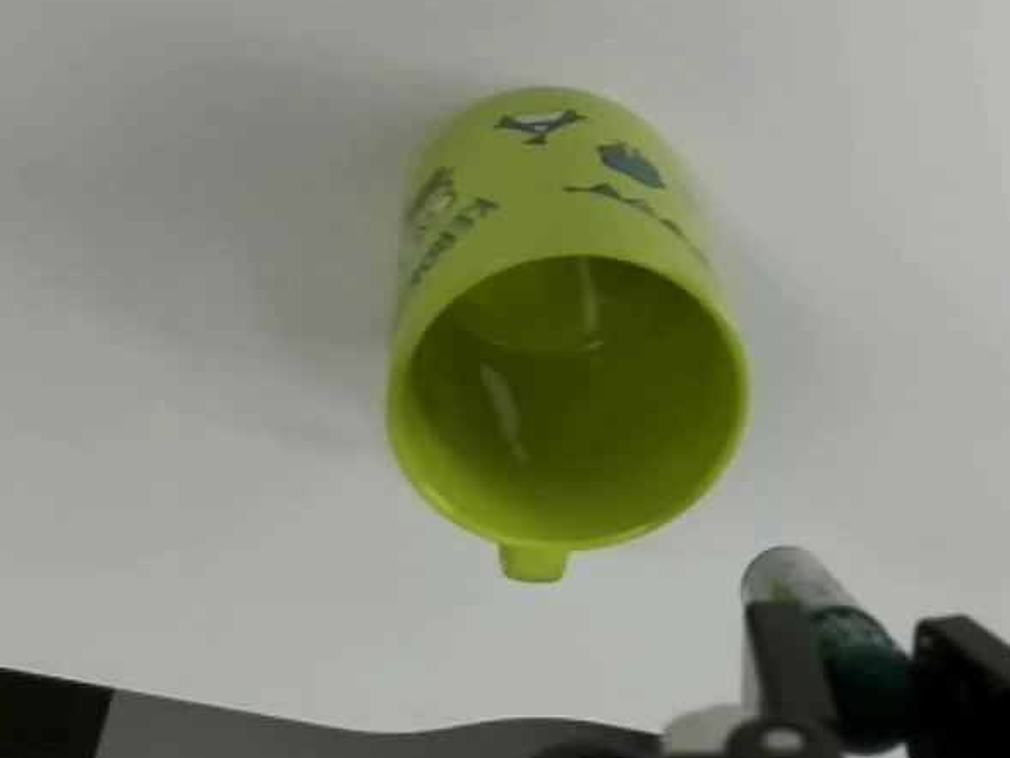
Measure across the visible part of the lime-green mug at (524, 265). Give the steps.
Physical size ≈ 12.1 cm
Opposite edges: (473, 107), (614, 544)
Size in the image = √((614 - 473)² + (544 - 107)²) = 459 px
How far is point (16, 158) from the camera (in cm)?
33.1
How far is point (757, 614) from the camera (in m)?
0.17
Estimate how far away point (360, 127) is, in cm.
33.7
